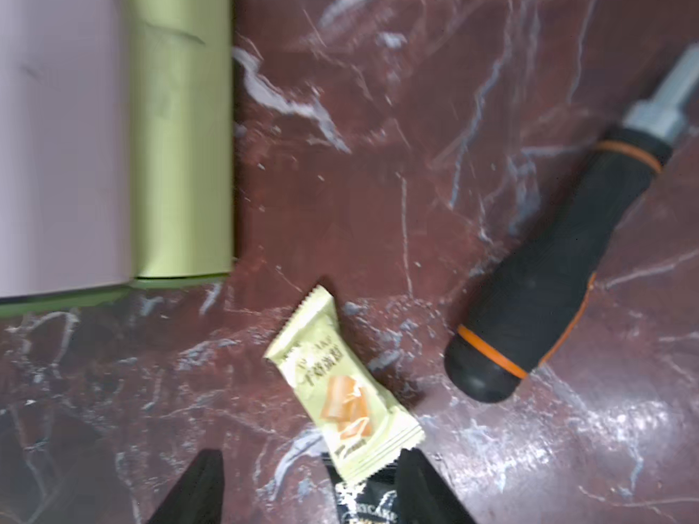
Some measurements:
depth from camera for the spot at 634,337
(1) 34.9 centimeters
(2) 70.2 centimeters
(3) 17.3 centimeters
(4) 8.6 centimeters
3
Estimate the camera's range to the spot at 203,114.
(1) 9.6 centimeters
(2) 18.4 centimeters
2
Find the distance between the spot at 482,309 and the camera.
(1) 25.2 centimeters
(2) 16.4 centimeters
2
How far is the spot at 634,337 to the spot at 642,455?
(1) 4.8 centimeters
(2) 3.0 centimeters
1
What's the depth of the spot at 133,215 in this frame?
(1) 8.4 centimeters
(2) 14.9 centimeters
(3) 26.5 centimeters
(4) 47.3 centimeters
2
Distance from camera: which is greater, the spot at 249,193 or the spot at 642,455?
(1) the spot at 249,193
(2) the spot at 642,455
1
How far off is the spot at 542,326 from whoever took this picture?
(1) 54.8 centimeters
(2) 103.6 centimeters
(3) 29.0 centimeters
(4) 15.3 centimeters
4
